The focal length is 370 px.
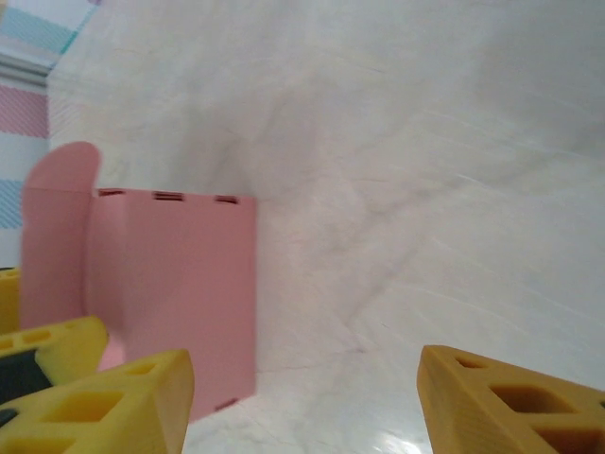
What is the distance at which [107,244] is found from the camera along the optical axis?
8.35 inches

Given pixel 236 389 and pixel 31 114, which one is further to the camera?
pixel 31 114

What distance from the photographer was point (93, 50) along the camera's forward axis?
0.515 meters

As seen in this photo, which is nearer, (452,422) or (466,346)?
(452,422)

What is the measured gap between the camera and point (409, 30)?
0.653 ft

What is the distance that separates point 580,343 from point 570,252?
37 millimetres

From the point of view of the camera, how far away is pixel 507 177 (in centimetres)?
16.7

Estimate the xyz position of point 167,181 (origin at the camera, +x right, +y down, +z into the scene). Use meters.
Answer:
(-0.131, -0.048, 0.374)

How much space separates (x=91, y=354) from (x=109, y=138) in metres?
0.379

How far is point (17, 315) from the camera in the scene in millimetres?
226

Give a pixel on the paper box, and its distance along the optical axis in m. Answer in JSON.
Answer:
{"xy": [174, 284], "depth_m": 0.228}

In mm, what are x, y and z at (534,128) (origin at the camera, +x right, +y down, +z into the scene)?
(103, -44, 160)

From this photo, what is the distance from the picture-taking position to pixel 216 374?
0.255 metres

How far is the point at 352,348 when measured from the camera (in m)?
0.224

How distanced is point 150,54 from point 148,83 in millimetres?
31

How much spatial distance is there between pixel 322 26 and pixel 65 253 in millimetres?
212

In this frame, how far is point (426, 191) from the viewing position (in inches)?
7.60

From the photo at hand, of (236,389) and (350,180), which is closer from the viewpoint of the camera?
(350,180)
